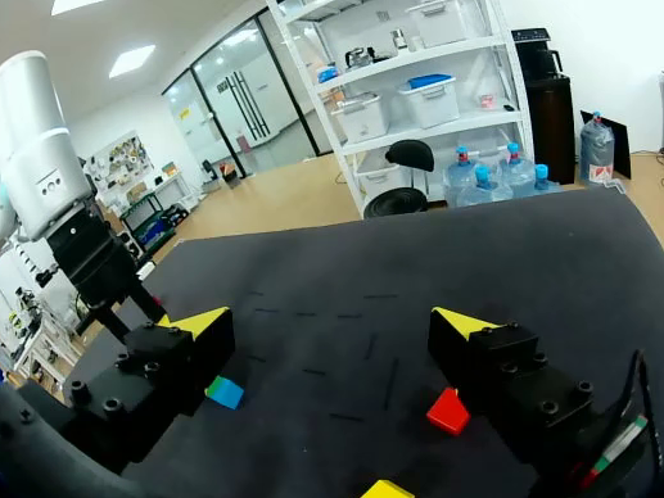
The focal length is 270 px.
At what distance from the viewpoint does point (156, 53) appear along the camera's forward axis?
8.004 feet

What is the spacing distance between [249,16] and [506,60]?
3069 millimetres

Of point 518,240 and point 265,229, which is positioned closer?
point 518,240

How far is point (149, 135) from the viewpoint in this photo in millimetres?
3489

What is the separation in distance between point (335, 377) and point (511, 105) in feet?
5.13

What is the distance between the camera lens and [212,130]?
379.5 centimetres

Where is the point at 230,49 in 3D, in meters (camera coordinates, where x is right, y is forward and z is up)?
(-1.435, 2.775, 2.673)

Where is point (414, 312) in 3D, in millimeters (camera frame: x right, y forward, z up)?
(94, 301, -76)

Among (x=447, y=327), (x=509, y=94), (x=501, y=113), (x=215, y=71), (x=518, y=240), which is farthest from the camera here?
(x=215, y=71)

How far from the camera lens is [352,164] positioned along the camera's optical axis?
65.41 inches

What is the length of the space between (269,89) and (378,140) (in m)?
2.48

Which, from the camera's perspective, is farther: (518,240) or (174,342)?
(518,240)

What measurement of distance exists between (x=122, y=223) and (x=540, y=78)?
14.972 ft

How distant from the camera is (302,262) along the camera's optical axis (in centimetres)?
47.0

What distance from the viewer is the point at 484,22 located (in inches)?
36.88

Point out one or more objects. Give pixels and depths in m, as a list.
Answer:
- red cube (448, 411): 0.172 m

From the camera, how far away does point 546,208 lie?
315 mm

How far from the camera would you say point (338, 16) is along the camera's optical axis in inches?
51.26
